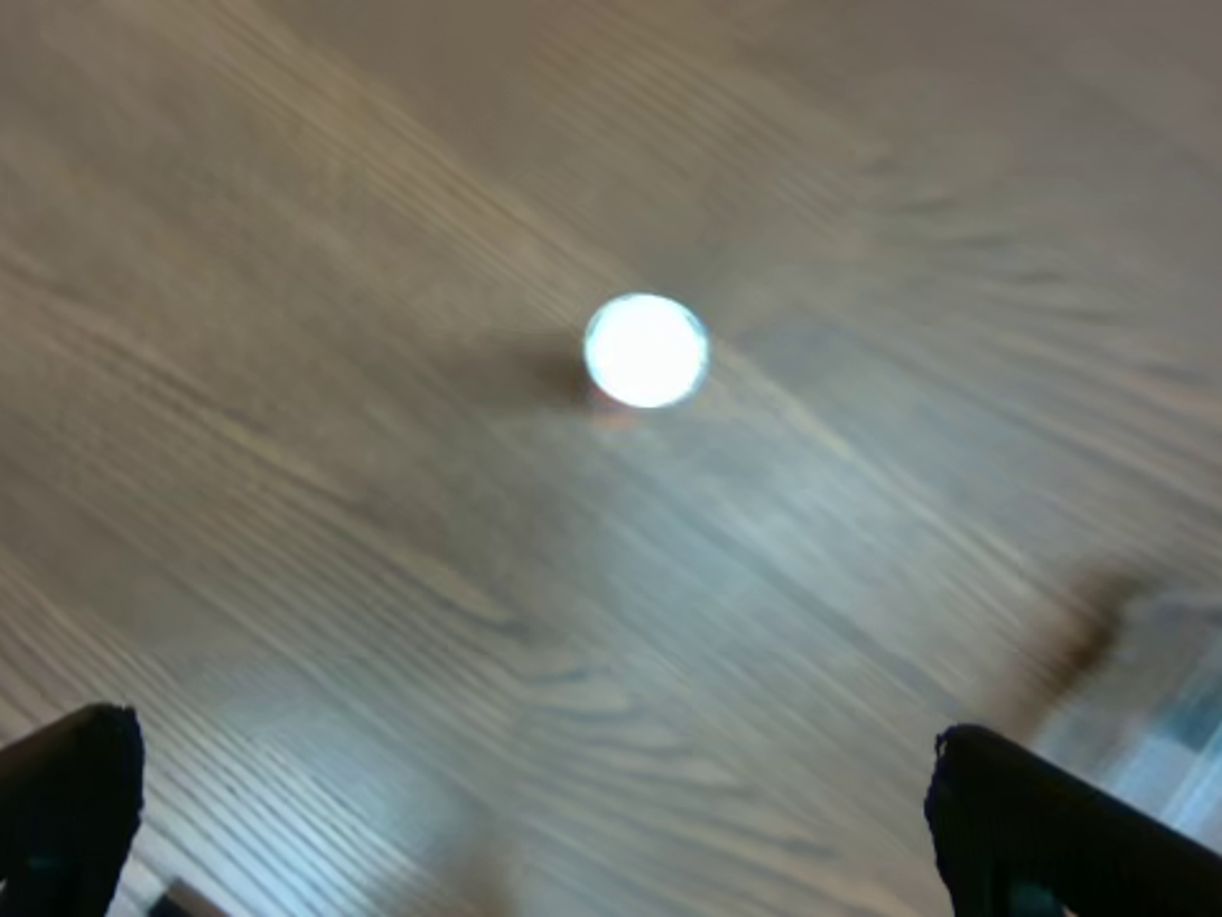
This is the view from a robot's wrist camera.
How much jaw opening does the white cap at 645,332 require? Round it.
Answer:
0.04 m
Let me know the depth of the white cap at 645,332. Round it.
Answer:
0.26 m
